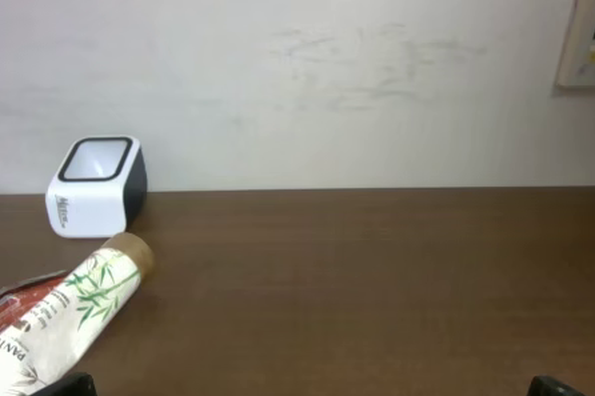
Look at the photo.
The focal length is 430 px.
Input: Measure the width of the white barcode scanner from the image. Give it in m.
Output: about 0.114 meters
Input: I'd like the distance from the camera to the white barcode scanner. Give it in m.
Output: about 0.491 meters
